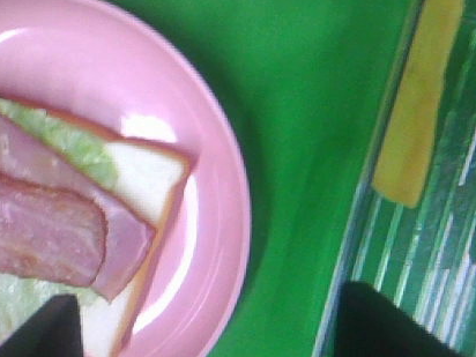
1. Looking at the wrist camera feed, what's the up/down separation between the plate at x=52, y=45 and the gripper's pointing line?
Just 3.2 cm up.
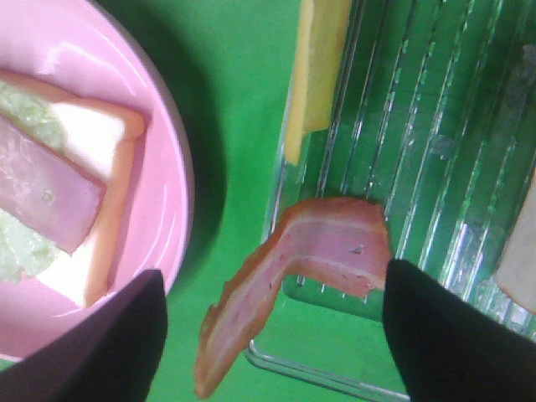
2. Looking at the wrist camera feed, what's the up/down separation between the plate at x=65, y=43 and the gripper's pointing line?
Just 6.3 cm up.
